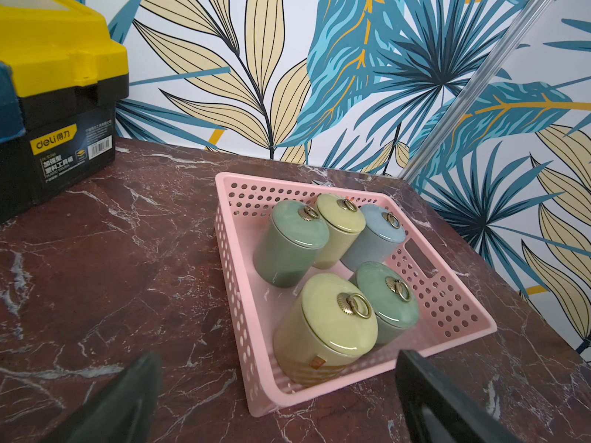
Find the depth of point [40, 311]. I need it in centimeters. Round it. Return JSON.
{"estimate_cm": 21}

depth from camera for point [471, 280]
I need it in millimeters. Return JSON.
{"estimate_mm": 584}

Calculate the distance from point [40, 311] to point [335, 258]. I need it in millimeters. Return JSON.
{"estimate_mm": 344}

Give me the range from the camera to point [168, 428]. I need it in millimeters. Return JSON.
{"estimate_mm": 197}

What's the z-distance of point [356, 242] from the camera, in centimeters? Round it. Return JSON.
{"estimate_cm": 41}

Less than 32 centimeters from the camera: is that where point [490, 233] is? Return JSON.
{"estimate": false}

